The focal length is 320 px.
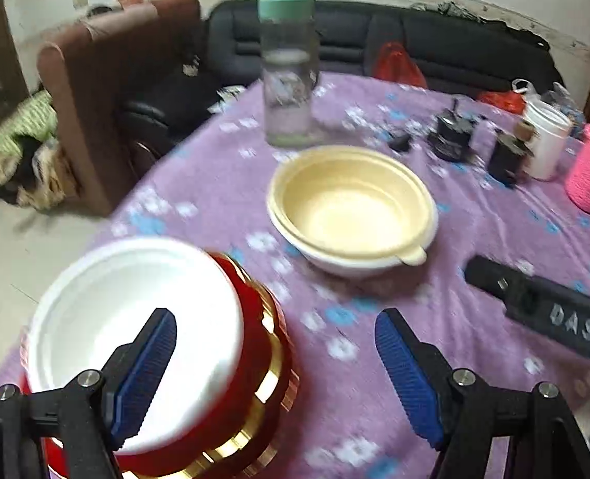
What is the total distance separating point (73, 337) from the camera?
15.8cm

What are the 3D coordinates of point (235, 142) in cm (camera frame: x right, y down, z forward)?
(-8.5, -13.8, 43.6)

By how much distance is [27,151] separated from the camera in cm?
120.1

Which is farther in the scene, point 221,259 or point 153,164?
point 153,164

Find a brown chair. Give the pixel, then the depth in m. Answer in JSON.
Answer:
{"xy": [85, 84], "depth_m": 0.929}

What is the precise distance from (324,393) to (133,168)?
4.716 feet

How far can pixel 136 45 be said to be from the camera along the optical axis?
1.092 meters

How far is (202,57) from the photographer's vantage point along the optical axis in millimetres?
1376

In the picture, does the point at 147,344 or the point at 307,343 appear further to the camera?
the point at 307,343

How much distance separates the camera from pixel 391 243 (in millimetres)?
291

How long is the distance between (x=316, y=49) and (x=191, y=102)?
105.0 centimetres

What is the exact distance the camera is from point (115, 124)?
116.9 centimetres

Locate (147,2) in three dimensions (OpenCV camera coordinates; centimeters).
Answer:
(-69.1, -113.3, 109.0)

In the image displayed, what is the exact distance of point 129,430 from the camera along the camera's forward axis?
65mm

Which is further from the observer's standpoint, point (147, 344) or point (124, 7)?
point (124, 7)

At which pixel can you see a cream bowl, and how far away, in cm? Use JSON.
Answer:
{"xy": [353, 209], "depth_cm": 32.8}

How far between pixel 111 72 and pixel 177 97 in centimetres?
32.0

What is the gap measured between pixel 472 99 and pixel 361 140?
44.23 inches

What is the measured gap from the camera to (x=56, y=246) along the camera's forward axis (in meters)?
1.304

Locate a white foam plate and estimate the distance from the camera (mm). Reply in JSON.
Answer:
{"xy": [132, 318], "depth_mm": 182}
